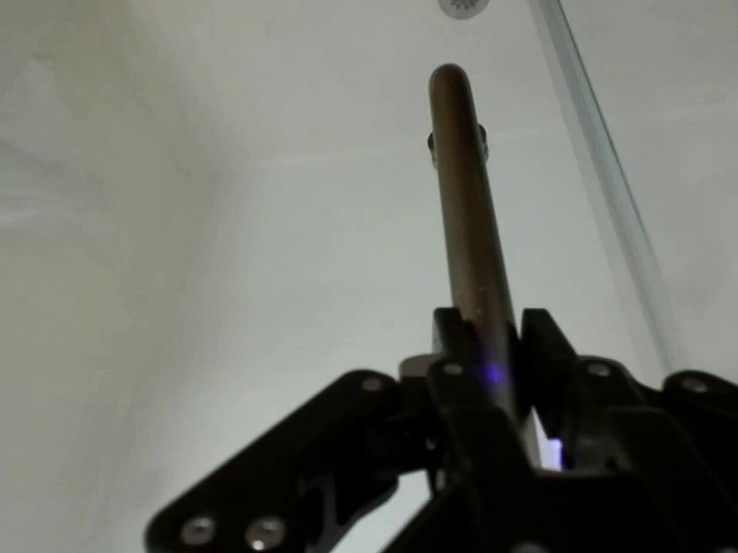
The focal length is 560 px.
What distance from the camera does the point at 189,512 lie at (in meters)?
0.087

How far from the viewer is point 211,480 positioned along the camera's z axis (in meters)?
0.091

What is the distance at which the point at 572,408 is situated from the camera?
12.6cm

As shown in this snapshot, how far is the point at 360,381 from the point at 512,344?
0.061 meters

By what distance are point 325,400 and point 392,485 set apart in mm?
26

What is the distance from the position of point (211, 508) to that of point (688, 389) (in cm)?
9.7

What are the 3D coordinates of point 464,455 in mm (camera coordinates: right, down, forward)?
(16, 29, 91)

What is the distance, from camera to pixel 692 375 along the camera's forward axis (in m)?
0.120

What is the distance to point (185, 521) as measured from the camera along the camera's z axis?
85 mm

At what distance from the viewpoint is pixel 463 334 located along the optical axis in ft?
0.485

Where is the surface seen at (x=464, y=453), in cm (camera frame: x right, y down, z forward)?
(1.6, 2.9, 9.1)

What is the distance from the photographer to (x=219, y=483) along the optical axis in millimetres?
91

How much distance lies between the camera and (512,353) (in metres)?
0.161

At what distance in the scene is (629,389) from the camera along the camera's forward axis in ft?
0.387

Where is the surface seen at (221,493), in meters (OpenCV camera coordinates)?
(-0.023, 0.034, 0.091)
